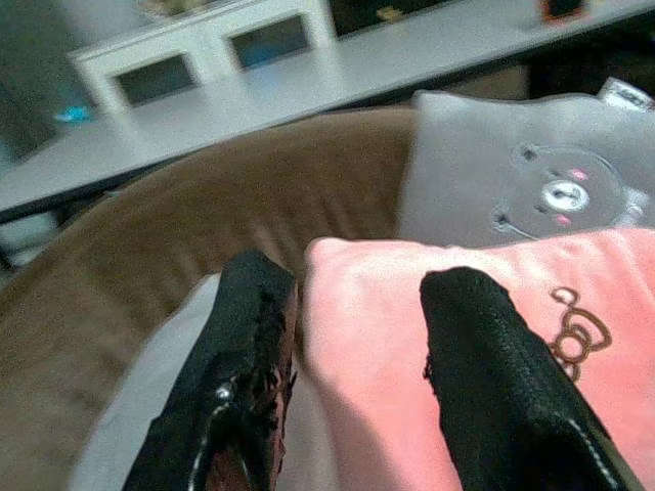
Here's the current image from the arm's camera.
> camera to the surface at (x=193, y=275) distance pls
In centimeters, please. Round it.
~49 centimeters
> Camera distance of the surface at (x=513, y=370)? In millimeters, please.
~65 millimeters
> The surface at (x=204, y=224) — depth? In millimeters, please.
~498 millimeters
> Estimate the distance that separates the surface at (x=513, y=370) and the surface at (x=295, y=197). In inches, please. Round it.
~18 inches
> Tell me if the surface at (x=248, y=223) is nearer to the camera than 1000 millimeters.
Yes
